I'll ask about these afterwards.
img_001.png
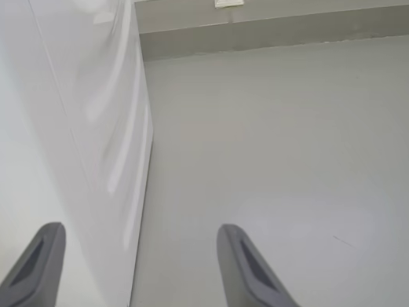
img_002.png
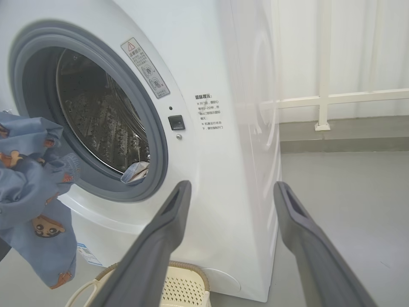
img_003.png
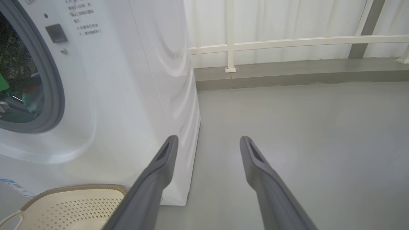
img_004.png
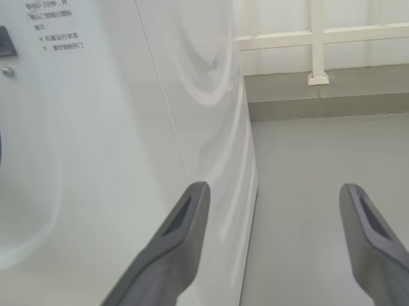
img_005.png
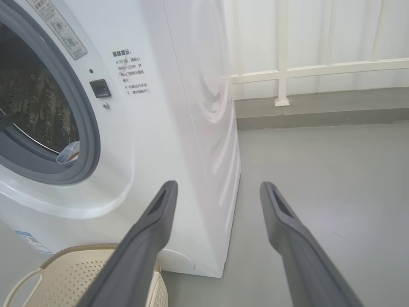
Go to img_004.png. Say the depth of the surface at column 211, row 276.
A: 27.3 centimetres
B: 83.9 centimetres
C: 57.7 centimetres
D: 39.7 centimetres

D

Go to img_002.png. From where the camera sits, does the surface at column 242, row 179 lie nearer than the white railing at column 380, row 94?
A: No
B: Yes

B

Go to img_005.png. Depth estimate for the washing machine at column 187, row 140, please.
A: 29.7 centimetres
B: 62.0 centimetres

A

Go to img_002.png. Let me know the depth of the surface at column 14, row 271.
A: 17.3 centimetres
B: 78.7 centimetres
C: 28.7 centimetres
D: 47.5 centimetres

B

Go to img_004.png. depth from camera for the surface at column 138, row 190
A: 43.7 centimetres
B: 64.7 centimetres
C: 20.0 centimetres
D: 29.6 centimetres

D

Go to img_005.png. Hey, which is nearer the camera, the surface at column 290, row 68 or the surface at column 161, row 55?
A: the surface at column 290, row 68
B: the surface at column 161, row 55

B

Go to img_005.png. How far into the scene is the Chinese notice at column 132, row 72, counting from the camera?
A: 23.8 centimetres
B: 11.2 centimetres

A

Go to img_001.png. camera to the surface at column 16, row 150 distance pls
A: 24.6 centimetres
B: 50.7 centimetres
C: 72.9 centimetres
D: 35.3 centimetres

A

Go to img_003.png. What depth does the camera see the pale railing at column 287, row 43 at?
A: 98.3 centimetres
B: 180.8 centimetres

A

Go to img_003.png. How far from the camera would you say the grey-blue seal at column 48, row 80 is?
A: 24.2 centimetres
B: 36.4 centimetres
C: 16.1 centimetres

A

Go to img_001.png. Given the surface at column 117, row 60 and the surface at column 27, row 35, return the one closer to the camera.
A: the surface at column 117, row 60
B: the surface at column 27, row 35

B

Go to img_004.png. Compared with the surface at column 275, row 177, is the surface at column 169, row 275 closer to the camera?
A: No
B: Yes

B

